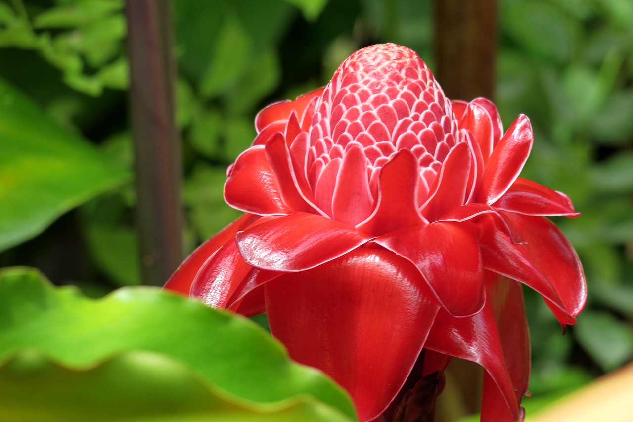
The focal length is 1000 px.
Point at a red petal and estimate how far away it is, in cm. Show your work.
Position in the image: (354, 322)
Endpoints: (269, 282), (418, 354)
Size in pixels = sqrt((418 - 269)^2 + (354 - 282)^2) = 165 px
Physical size ≈ 5.2 cm
Depth = focal length * physical size / size in pixels = 1000 * 5.2 / 165 = 31.5 cm
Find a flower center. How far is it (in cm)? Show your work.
Position in the image: (379, 118)
Endpoints: (305, 168), (436, 83)
Size in pixels = sqrt((436 - 305)^2 + (168 - 83)^2) = 156 px
Physical size ≈ 5.6 cm
Depth = focal length * physical size / size in pixels = 1000 * 5.6 / 156 = 35.9 cm
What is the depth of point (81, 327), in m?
0.306
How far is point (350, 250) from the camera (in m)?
0.321
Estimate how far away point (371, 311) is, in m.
0.314
